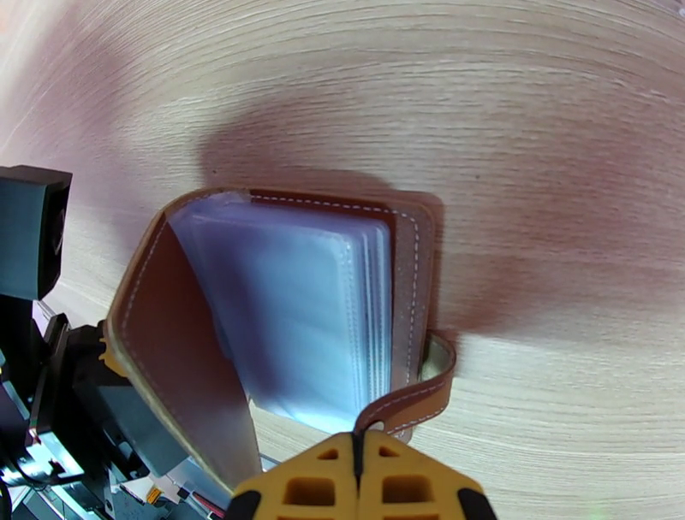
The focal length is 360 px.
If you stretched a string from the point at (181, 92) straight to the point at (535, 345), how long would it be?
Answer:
about 14.1cm
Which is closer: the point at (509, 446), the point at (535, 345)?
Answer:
the point at (535, 345)
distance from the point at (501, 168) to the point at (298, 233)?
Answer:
about 5.2cm
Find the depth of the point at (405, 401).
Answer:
about 9.1cm
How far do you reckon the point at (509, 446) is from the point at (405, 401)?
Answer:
about 7.0cm
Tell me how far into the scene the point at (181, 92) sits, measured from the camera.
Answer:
about 10.2cm
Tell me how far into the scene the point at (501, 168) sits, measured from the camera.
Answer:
about 7.7cm
